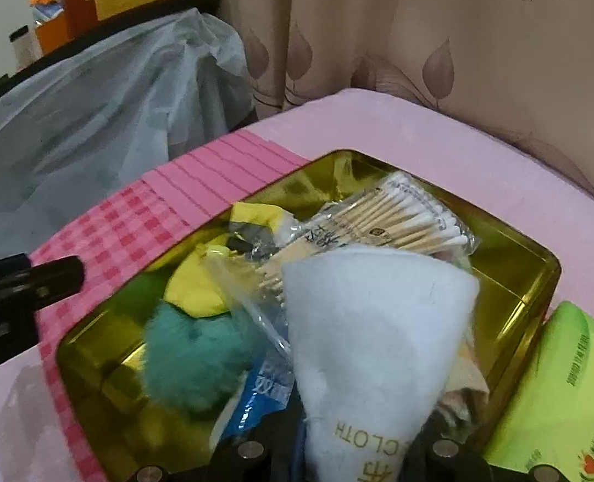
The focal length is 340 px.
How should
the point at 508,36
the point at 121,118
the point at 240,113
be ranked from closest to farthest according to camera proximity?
the point at 508,36, the point at 121,118, the point at 240,113

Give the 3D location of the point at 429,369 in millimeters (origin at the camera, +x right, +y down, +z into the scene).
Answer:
(34, 32, 77)

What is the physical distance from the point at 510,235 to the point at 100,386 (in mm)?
263

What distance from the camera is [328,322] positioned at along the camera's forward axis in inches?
3.52

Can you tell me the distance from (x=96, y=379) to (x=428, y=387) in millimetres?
184

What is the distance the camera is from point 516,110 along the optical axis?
1.015 feet

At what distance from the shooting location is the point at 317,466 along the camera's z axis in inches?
2.89

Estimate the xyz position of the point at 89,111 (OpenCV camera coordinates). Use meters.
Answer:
(-0.447, -0.292, 0.587)

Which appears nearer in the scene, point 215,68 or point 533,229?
point 533,229

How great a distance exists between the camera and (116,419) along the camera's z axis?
15.4cm

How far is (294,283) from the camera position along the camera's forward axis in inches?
4.09

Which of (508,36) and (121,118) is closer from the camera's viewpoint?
(508,36)

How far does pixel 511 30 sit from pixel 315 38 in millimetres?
263

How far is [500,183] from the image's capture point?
0.290 metres

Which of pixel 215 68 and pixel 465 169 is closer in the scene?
pixel 465 169

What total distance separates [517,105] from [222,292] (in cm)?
36.5

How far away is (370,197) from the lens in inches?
7.46

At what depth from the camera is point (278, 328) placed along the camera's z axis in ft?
0.461

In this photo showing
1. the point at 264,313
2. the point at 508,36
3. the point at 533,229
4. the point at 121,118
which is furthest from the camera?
the point at 121,118

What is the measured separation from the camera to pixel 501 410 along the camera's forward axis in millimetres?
99

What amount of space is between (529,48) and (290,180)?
30.1 cm

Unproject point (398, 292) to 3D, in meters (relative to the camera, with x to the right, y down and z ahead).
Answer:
(0.026, 0.013, 0.082)

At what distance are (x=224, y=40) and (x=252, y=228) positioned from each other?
71.0 centimetres
